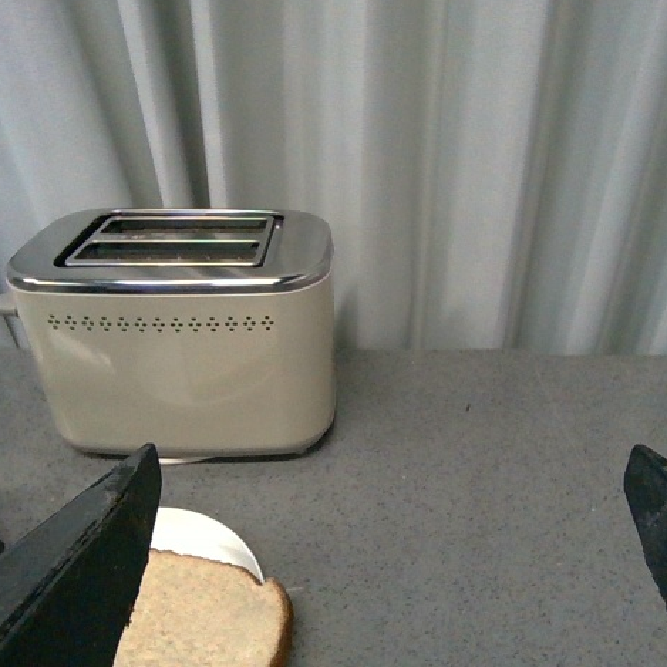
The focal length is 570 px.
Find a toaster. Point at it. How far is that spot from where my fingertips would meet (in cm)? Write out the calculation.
Where the fingertips would meet: pixel (379, 460), depth ~ 10.0 cm
Toaster: pixel (178, 324), depth ~ 41.4 cm
Ahead = object depth - fingertip depth = 41.4 - 10.0 = 31.4 cm
Right of the fingertips ~ -12.2 cm
Down from the fingertips ~ -2.8 cm
Total distance = sqrt(ahead**2 + right**2 + down**2) = sqrt(31.4**2 + (-12.2)**2 + (-2.8)**2) = 33.8 cm
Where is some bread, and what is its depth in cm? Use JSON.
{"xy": [202, 610], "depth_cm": 35.5}
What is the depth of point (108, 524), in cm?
7.9
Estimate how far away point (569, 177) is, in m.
0.59
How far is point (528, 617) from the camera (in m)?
0.37
